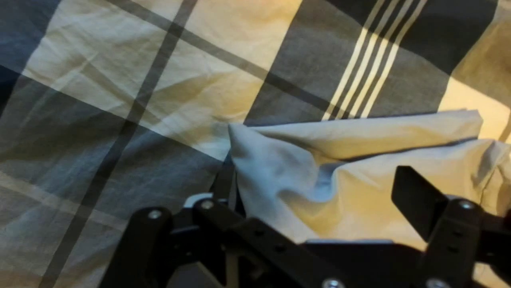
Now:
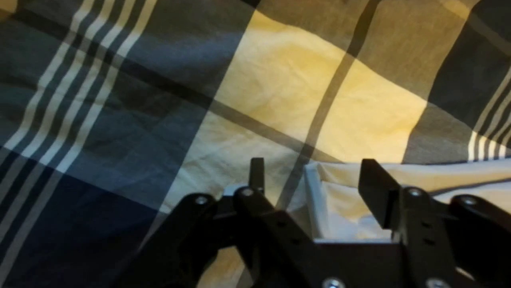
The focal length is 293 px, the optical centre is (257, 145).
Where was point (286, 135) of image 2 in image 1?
[152, 11]
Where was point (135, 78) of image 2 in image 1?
out of view
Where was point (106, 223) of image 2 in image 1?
out of view
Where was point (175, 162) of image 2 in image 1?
[37, 30]
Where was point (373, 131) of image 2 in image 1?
[248, 15]
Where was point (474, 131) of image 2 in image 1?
[363, 25]
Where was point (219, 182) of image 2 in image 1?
[83, 53]
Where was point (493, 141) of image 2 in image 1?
[384, 37]
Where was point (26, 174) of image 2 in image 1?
out of view
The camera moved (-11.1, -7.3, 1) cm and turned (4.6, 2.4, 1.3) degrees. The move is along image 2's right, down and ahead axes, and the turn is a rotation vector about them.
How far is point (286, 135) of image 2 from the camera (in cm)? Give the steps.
In image 1: (152, 11)
Lens distortion: small
With the camera's turn undone = (152, 11) rotated by (-4.6, -2.4, -1.3) degrees = (139, 39)
Shift in x = 139 - 286 = -147 px
Pixels from centre = 139 - 257 = -118 px
Depth = (focal length · move right - pixels from centre · move ahead) / shift = (293 · (-11.1) - (-118) · 1) / (-147) = (-3252.3 - (-118)) / (-147) = -3134.3 / (-147) = 21.3 cm
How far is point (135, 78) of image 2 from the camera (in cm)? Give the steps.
In image 1: out of view, so can't triangulate
Depth by eye ≈ 19.0 cm
